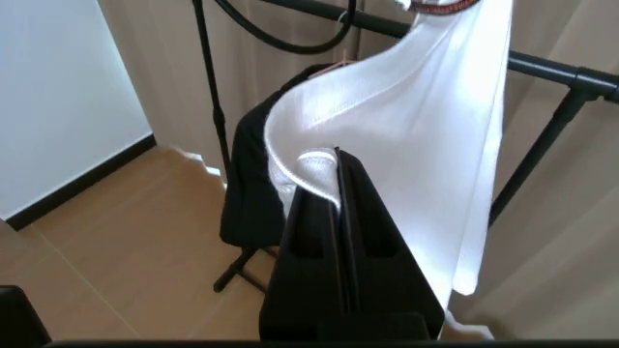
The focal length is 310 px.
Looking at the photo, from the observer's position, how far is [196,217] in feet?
5.634

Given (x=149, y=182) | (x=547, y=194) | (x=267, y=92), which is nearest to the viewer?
(x=547, y=194)

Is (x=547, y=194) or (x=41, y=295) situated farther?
(x=41, y=295)

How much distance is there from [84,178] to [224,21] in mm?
1321

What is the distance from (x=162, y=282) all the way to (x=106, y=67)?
111.0cm

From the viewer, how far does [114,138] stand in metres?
1.818

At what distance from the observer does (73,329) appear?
1297mm

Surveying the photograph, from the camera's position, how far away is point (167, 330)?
1.307 meters

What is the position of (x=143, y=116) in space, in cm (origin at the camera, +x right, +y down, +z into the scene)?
(-101.0, -36.1, 191.8)

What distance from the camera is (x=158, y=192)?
1.831 m

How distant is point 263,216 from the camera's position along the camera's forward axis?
820 mm

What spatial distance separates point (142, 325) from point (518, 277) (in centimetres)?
143.5

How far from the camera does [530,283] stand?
982mm

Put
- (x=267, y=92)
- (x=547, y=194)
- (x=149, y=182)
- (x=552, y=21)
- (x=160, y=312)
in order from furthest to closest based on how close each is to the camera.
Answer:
(x=149, y=182), (x=160, y=312), (x=267, y=92), (x=547, y=194), (x=552, y=21)

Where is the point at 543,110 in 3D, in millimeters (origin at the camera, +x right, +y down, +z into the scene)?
(489, -135, 653)

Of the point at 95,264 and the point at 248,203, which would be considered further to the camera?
the point at 95,264

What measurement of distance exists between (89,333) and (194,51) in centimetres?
123.0

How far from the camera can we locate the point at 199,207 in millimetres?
1768

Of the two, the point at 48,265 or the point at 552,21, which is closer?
the point at 552,21

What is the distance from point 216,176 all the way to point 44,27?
41.19 inches

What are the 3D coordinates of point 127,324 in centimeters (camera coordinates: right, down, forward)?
(-76.7, 63.0, 131.9)

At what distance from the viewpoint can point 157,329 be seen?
1309mm

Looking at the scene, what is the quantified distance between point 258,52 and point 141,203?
47.29 inches
